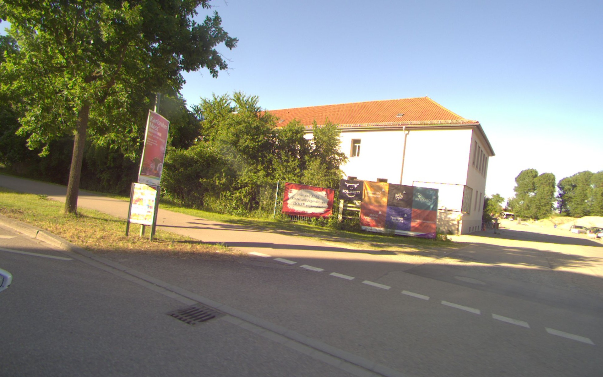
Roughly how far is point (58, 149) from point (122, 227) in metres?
17.6

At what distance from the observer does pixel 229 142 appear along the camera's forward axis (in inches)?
682

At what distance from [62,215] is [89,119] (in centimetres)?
293

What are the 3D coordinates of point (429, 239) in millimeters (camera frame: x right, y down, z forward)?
(6532, 2105, 15985)

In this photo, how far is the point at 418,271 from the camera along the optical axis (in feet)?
25.3

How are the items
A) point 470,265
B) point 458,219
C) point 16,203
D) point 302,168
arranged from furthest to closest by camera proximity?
point 458,219, point 302,168, point 16,203, point 470,265

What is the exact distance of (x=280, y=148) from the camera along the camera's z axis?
20.6 metres

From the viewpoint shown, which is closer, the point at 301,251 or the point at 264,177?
the point at 301,251

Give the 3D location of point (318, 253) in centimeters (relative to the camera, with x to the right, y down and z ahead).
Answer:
(42, 146, 838)

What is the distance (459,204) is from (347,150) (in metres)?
11.0

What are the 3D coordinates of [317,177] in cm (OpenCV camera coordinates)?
(74, -96, 1621)

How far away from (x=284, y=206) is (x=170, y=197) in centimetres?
747

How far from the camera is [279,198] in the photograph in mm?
15338

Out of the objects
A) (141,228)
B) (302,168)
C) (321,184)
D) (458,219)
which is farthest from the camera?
(458,219)

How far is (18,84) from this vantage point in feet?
29.6

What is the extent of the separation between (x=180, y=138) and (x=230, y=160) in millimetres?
6433

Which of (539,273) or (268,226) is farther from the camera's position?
(268,226)

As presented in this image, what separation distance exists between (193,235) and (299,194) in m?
7.10

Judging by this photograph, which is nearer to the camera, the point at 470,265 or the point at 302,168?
the point at 470,265

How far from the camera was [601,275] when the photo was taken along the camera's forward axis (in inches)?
444

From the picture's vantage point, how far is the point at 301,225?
14.9 metres

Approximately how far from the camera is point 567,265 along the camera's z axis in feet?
43.4

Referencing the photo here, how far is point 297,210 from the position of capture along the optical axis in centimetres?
1533
